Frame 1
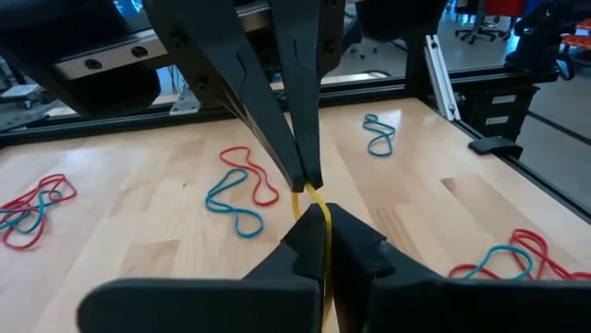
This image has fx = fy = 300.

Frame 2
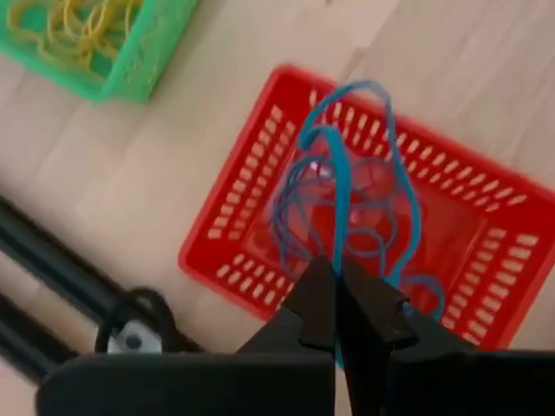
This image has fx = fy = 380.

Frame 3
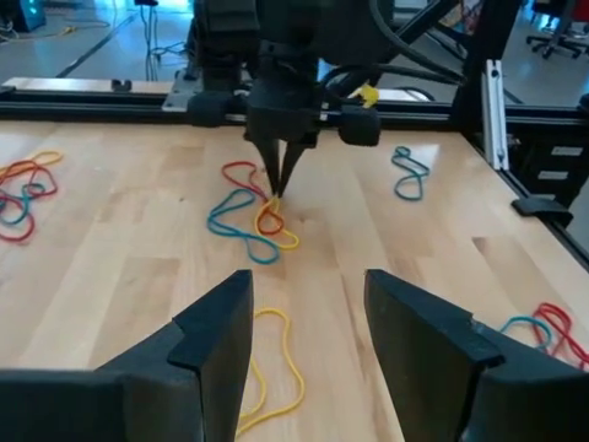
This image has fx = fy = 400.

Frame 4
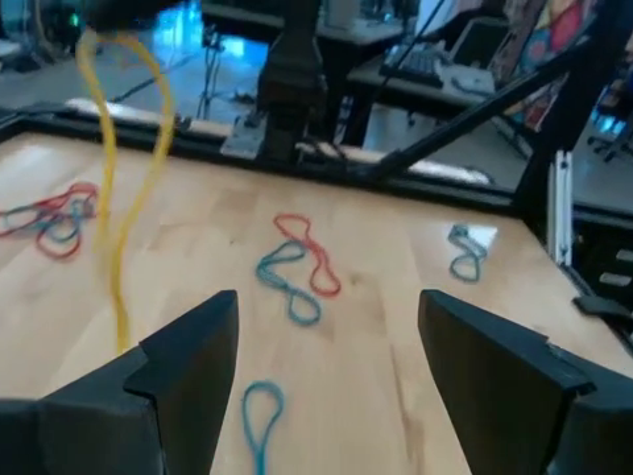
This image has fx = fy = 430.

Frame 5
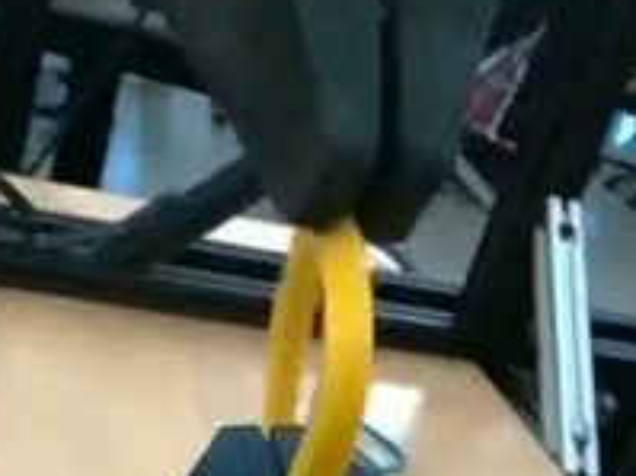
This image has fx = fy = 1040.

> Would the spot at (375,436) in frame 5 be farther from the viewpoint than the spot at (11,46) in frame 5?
No.
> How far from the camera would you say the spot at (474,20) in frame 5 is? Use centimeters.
9.0
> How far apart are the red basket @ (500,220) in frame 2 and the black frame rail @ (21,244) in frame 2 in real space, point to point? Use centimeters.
28.2
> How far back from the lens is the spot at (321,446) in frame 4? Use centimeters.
26.3
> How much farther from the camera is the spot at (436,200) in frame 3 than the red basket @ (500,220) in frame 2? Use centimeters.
25.5
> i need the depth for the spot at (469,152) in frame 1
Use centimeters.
38.0
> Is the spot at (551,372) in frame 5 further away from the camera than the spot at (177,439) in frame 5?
Yes.
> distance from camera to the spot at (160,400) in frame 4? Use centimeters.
5.8
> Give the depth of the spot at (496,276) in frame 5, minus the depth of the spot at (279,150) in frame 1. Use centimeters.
50.6
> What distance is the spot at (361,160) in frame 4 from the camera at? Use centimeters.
65.1
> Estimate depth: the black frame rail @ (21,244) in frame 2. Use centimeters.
23.5
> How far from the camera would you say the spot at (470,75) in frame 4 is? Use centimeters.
123.3
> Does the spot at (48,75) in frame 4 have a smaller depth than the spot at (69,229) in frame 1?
No.
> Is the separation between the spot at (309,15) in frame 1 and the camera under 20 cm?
Yes.
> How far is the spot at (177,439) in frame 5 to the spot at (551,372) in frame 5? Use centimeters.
21.4
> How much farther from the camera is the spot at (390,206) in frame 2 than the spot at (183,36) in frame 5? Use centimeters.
11.2
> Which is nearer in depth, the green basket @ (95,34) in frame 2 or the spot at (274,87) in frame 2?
spot at (274,87) in frame 2
